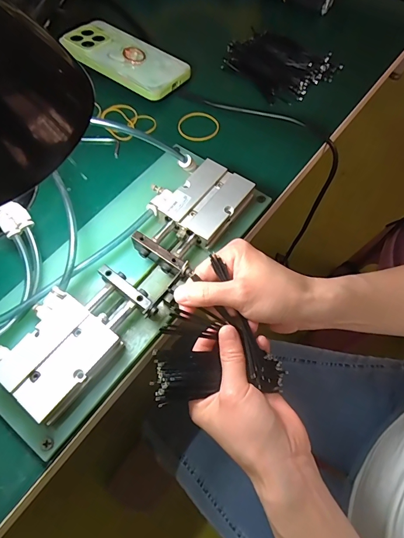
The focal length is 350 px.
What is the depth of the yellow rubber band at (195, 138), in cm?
39.6
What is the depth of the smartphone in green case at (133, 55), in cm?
42.2
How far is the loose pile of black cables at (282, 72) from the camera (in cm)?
42.8
